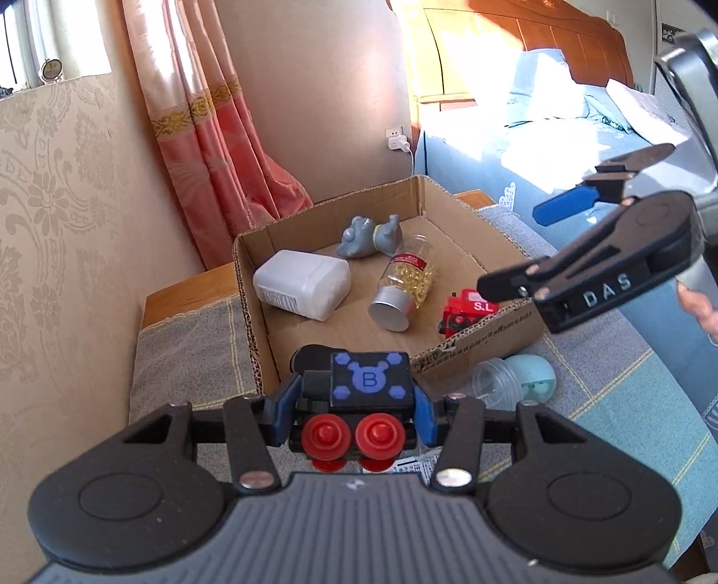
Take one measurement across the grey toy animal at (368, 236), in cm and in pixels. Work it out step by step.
Physical size ≈ 6.9 cm
Endpoints: (341, 237), (402, 235)
Size in pixels = √((402 − 341)² + (237 − 235)²) = 61 px
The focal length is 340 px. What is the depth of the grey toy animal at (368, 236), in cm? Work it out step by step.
Distance from the camera = focal length × physical size ÷ size in pixels = 340 × 6.9 ÷ 61 = 38.5 cm
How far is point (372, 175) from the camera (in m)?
1.502
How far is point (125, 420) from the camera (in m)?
0.292
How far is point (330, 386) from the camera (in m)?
0.134
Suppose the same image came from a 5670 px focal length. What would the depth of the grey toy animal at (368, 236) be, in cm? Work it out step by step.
Distance from the camera = focal length × physical size ÷ size in pixels = 5670 × 6.9 ÷ 61 = 641.4 cm
